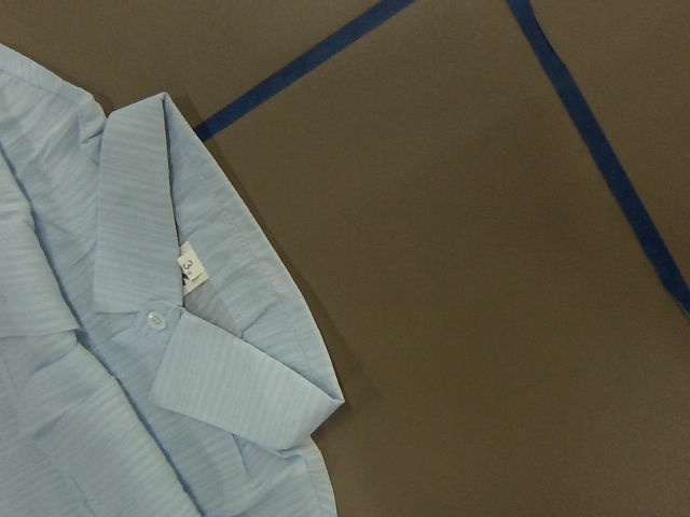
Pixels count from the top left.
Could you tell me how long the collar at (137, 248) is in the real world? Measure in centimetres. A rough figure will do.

12

